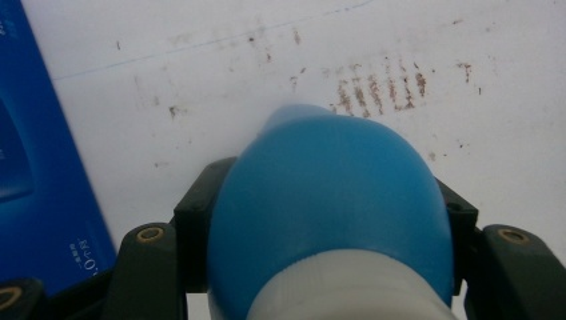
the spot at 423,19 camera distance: 20 centimeters
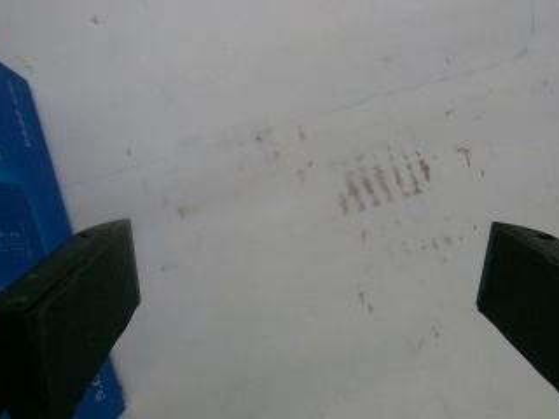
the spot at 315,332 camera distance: 27 centimeters
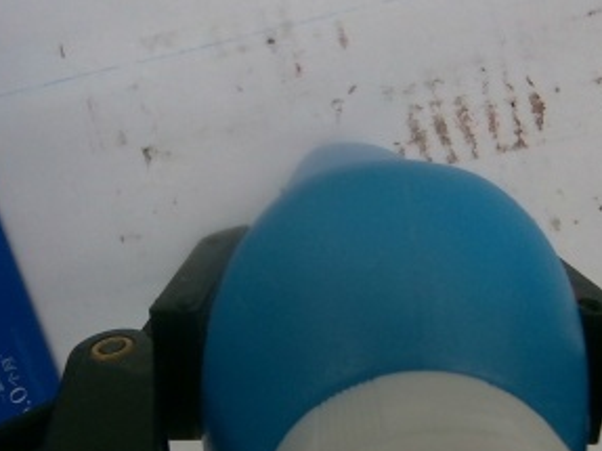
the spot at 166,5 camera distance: 20 centimeters
